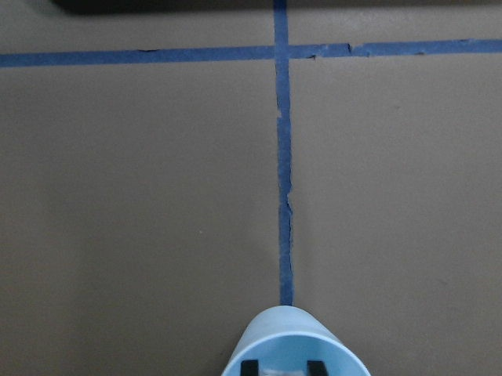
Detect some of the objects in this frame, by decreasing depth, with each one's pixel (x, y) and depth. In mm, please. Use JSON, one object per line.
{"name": "blue tape", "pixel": [252, 52], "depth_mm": 257}
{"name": "blue tape", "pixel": [281, 57], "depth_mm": 257}
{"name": "blue tape", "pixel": [463, 45], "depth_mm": 255}

